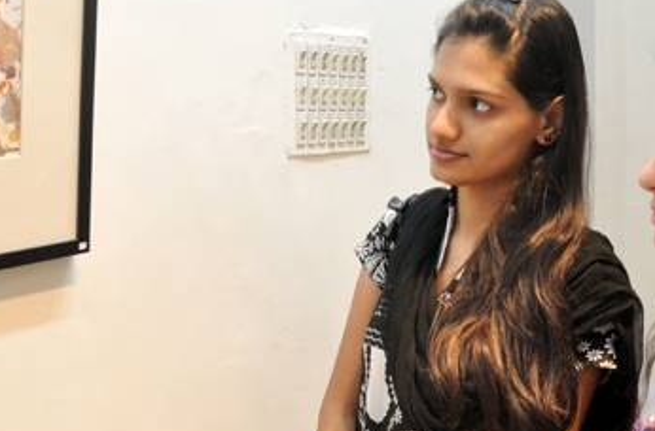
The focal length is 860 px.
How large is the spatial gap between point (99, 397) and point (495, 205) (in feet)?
1.89

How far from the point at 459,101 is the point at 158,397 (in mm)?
582

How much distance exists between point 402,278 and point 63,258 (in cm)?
44

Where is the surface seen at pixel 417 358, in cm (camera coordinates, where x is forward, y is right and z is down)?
(106, 11, 17)

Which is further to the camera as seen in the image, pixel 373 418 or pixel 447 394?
pixel 373 418

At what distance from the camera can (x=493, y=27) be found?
1.07 m

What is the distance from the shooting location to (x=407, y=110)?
5.61 feet

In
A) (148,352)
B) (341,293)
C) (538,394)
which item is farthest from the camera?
(341,293)

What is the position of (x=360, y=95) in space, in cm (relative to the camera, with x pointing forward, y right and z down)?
(157, 6, -22)

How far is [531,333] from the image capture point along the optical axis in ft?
3.31

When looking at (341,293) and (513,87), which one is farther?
(341,293)

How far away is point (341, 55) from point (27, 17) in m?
0.67

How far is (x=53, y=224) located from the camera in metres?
1.01

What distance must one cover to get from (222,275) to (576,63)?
0.59 metres

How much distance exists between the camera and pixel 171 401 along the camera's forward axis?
1.23m

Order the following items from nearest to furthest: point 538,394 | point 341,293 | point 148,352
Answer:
point 538,394, point 148,352, point 341,293

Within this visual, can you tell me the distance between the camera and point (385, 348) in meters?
1.12

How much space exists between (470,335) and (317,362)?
1.79 feet

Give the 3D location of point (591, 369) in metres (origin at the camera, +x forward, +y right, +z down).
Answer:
(1.03, 0.30, 0.18)

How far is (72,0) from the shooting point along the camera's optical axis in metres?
1.00

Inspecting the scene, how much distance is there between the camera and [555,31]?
1.08m

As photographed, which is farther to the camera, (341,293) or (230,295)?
(341,293)

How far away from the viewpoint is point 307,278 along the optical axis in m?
1.49
